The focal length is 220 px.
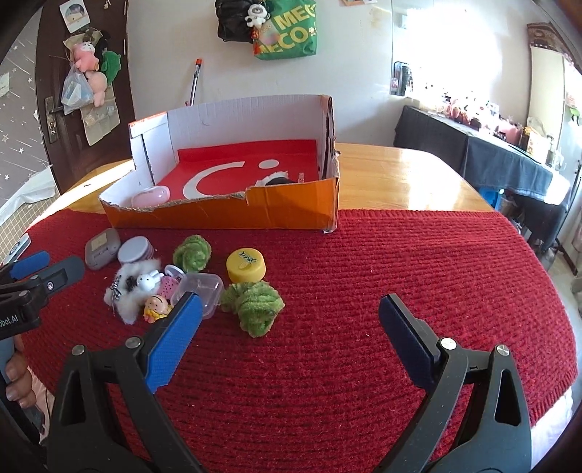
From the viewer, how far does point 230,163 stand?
0.356m

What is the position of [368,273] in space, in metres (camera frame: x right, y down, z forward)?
(0.063, 0.028, 0.170)

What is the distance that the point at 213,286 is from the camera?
148 mm

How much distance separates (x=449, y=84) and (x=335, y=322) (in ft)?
5.188

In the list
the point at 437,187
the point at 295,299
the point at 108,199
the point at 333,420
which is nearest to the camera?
the point at 333,420

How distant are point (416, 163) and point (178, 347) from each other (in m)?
0.463

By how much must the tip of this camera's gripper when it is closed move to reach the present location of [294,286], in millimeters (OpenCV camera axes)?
(3, -1, 35)

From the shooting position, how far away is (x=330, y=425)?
87 mm

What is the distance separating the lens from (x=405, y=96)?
3.355 feet

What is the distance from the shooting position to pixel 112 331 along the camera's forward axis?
4.94 inches

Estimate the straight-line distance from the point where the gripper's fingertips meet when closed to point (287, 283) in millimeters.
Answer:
37

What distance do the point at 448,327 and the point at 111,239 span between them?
1.049 ft

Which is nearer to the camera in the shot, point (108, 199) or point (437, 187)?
point (108, 199)

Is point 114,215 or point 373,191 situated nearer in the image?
point 114,215

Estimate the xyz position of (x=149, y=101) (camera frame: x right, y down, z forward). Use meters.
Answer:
(-1.015, -0.997, 1.178)

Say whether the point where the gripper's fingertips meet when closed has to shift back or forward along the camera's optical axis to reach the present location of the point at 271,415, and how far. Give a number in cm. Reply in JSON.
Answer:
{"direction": "back", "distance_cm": 3.6}

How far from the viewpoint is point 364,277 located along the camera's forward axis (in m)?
0.166

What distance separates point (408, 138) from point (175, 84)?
150.9cm

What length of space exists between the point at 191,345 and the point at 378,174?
332 millimetres

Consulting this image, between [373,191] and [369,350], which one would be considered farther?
[373,191]

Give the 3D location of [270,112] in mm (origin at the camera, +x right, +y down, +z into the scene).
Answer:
(-29, -206, 326)

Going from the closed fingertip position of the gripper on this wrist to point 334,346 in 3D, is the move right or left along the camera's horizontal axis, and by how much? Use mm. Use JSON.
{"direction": "right", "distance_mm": 27}

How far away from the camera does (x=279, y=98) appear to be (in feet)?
1.018

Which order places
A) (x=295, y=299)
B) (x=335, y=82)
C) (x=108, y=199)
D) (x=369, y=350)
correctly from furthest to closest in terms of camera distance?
1. (x=335, y=82)
2. (x=108, y=199)
3. (x=295, y=299)
4. (x=369, y=350)

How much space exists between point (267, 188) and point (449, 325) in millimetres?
175

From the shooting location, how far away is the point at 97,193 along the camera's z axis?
34.5 centimetres

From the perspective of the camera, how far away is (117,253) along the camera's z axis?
7.33 inches
